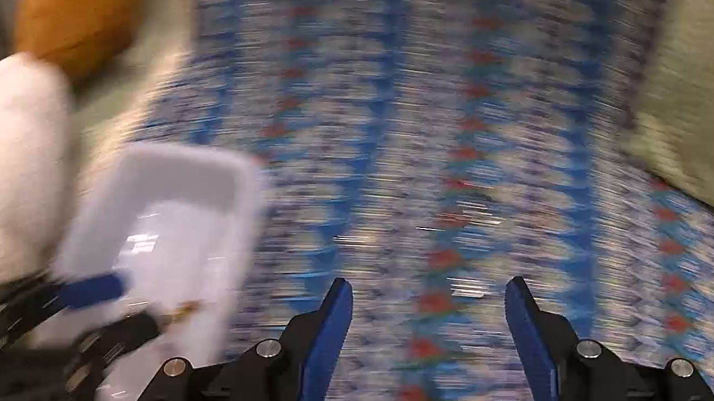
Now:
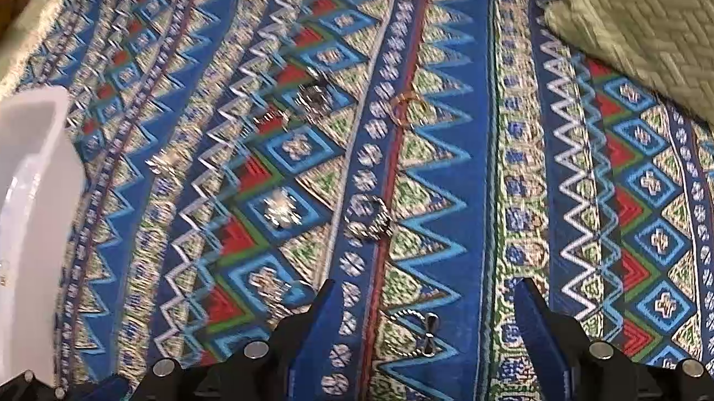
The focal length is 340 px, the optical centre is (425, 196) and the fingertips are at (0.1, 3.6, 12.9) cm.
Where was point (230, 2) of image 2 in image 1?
[385, 106]
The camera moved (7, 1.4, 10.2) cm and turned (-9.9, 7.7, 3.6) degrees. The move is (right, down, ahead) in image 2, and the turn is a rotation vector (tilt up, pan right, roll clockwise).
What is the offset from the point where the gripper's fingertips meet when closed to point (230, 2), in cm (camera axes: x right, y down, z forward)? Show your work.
Match in image 1: (385, 106)
Lens distortion: too large to triangulate
Depth by eye ≈ 21.3 cm
Right of the camera ≈ -16.2 cm
Down from the camera ≈ -16.1 cm
From the fingertips = (right, down, depth) - fingertips = (-16.2, -16.1, 21.3) - (0.1, 3.6, 12.9) = (-16.3, -19.7, 8.4) cm
Would the fingertips close on that exact spot? no
